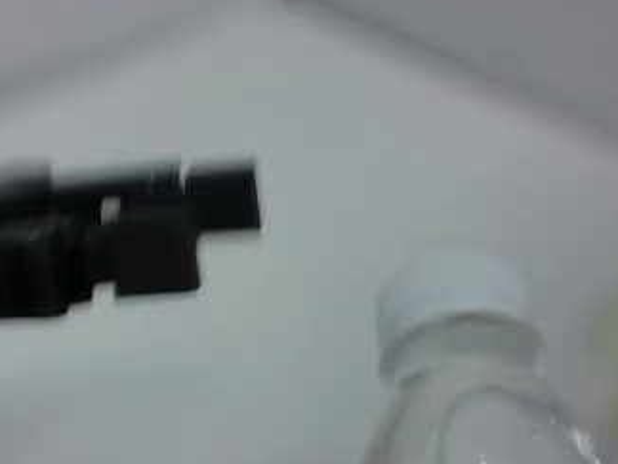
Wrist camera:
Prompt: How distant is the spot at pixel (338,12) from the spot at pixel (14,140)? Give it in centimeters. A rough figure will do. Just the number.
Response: 23

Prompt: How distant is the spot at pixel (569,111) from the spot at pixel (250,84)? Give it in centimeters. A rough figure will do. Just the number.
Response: 19

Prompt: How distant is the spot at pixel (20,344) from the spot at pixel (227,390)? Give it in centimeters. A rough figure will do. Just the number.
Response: 10

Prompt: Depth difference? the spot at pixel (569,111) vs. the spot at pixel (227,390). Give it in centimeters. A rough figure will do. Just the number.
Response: 16

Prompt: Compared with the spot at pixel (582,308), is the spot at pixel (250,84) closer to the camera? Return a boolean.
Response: False

